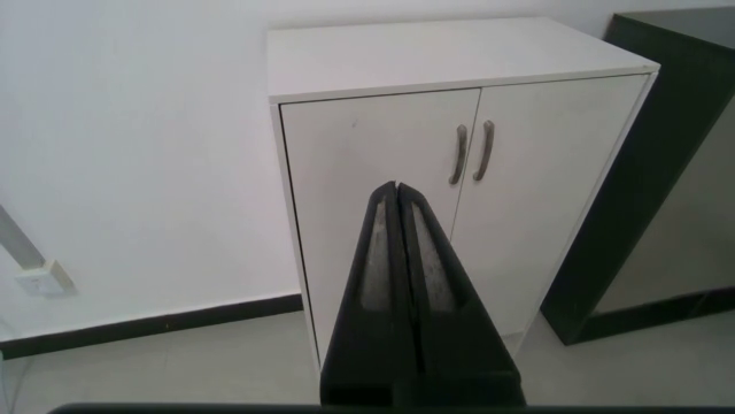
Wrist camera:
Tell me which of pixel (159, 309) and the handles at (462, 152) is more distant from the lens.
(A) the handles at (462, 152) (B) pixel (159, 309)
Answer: B
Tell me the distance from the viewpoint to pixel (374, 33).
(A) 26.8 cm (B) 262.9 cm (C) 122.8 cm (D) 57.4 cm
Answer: D
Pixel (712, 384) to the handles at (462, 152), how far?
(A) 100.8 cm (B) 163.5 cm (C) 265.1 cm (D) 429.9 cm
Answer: A
